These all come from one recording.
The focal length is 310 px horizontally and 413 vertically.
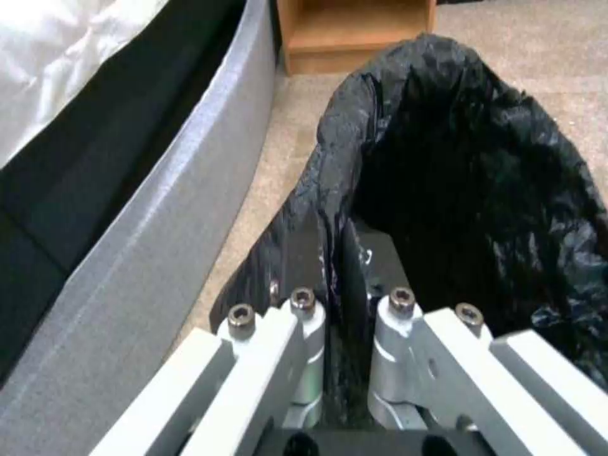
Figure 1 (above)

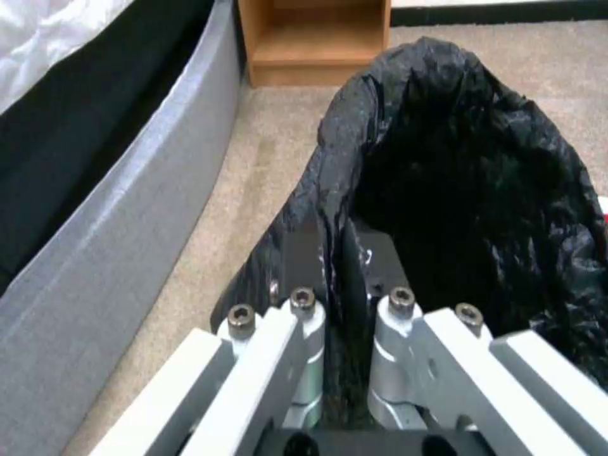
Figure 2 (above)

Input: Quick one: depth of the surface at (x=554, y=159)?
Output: 7.2 inches
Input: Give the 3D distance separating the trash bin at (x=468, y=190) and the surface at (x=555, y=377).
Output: 6.3 inches
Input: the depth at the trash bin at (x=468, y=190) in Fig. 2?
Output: 8.3 inches
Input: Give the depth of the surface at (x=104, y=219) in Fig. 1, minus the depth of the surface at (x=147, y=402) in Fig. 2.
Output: 13.9 inches
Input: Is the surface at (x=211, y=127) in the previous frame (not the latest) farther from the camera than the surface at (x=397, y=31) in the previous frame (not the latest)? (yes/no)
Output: no
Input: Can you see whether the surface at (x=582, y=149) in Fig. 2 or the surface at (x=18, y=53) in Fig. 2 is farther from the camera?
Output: the surface at (x=582, y=149) in Fig. 2
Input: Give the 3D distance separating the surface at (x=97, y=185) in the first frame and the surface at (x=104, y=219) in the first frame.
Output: 1.5 inches
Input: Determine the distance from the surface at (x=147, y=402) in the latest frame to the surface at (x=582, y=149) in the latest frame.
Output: 36.7 inches
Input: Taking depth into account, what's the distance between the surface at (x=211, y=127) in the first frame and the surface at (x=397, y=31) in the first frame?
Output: 22.8 inches
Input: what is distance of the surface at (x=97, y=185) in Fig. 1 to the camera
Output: 15.7 inches
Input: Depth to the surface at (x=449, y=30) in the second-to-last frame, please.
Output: 36.8 inches
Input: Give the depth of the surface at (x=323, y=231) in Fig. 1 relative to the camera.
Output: 4.7 inches
